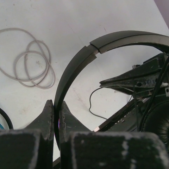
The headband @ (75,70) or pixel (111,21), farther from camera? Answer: pixel (111,21)
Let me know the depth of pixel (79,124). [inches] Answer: roughly 3.5 inches
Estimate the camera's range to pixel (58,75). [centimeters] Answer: roughly 45.7 centimeters
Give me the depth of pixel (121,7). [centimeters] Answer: roughly 62.1 centimeters
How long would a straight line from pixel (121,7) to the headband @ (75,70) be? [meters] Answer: roughly 0.611 meters
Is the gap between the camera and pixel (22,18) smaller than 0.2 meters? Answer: no
